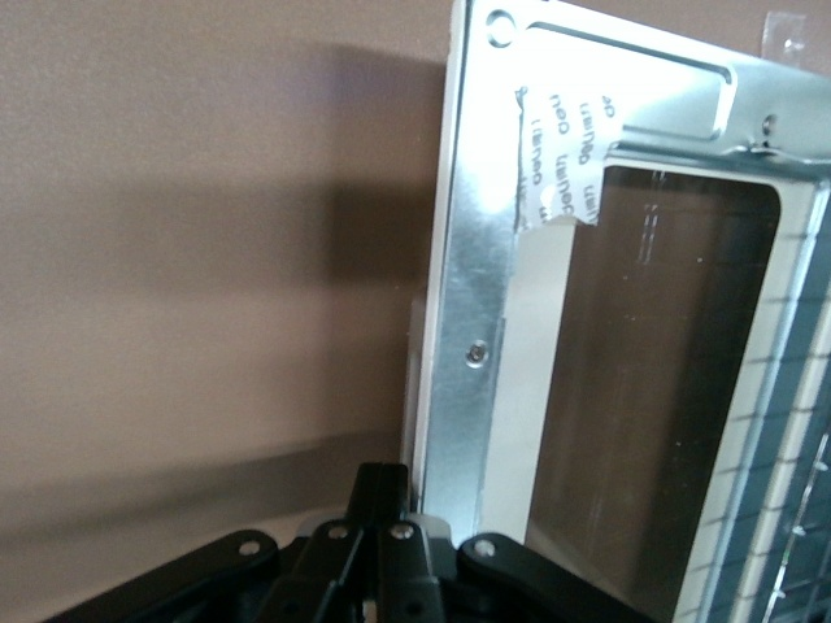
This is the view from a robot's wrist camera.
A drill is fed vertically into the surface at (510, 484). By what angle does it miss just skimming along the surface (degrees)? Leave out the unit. 88
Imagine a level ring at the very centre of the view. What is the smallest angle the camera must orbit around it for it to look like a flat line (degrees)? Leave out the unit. 63
